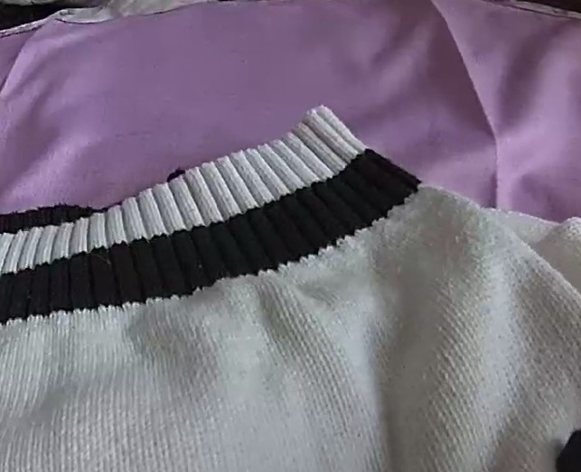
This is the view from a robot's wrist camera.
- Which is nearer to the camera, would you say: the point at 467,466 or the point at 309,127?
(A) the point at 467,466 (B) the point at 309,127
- A
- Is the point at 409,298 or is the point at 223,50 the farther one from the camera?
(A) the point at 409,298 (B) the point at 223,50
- B
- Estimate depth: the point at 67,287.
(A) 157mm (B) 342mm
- A
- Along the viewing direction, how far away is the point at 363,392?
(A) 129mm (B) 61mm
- A
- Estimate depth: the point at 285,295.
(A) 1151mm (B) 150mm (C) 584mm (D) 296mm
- B
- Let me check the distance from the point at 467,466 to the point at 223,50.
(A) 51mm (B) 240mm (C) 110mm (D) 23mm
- B
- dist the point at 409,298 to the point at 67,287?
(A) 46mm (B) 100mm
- B
